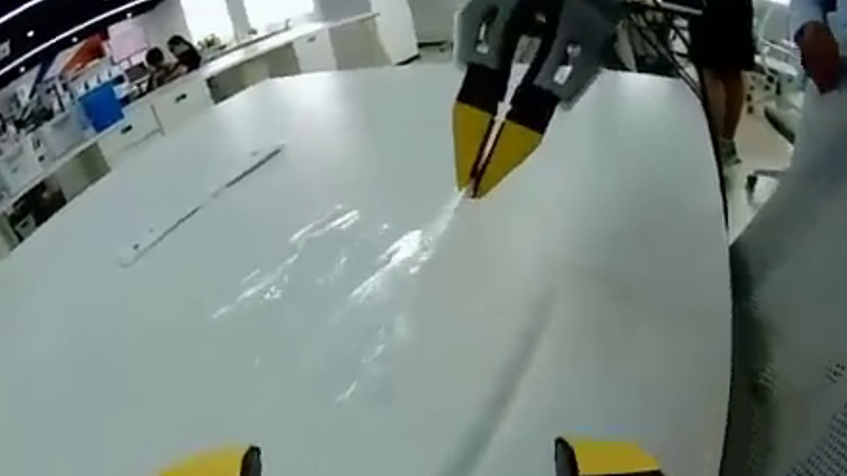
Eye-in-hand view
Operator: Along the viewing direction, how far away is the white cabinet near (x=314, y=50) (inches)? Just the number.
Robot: 120.0
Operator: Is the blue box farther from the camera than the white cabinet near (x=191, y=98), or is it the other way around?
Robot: white cabinet
